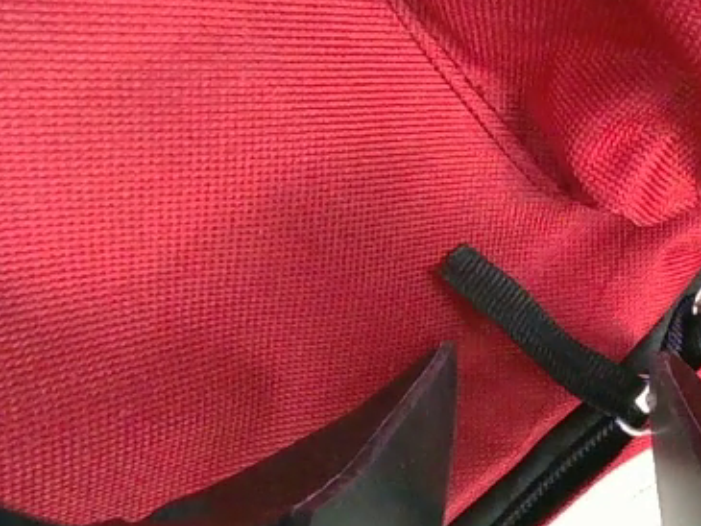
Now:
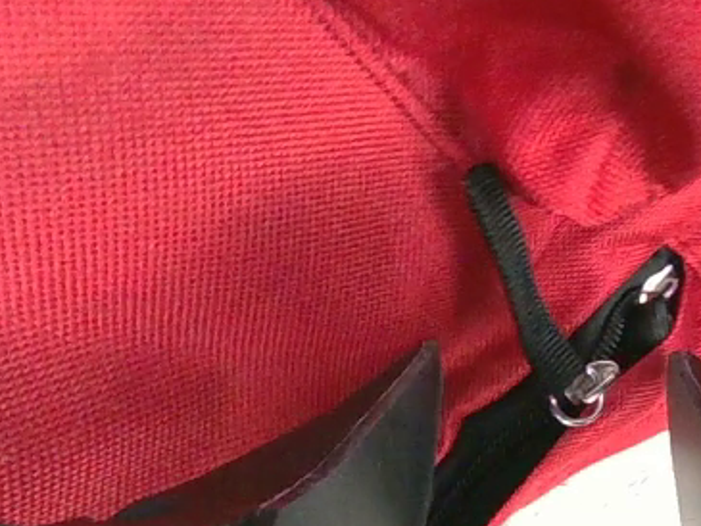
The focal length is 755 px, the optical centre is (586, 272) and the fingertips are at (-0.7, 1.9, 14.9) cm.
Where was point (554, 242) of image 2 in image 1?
[614, 246]
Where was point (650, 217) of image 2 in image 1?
out of view
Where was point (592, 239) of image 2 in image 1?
[648, 244]
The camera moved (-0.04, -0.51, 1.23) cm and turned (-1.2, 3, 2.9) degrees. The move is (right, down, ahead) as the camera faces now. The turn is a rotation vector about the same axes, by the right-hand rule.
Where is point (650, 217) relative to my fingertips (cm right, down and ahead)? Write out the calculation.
Same point in image 1: out of view, so can't triangulate
Depth by eye ≈ 14.7 cm
Right of the camera = (x - centre x) · depth / focal length = (650 - 586) · 14.7 / 755 = 1.2 cm
Down from the camera = (y - centre y) · depth / focal length = (217 - 272) · 14.7 / 755 = -1.1 cm
From the fingertips = (right, down, depth) - fingertips = (1.2, -1.1, 14.7) - (-0.7, 1.9, 14.9) = (1.9, -3.0, -0.2) cm
Between the fingers? no
